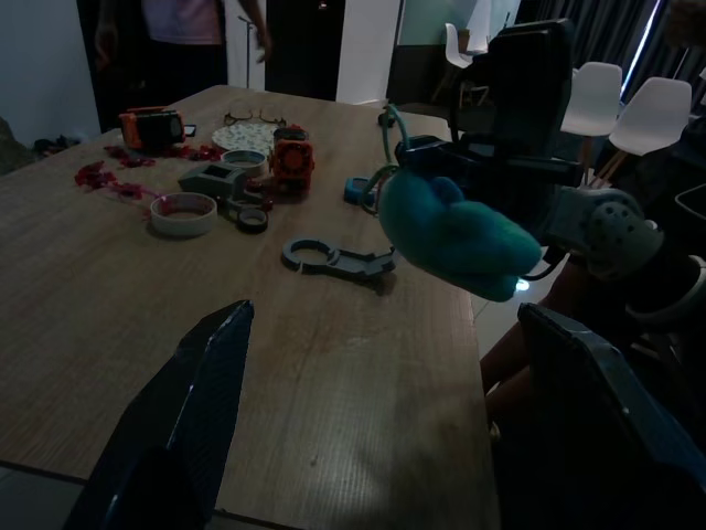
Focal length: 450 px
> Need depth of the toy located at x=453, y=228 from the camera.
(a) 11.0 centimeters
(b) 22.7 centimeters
(b)
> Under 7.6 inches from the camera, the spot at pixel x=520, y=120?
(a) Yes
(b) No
(b)
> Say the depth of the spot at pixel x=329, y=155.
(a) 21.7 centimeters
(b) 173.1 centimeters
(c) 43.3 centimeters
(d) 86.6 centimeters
(d)
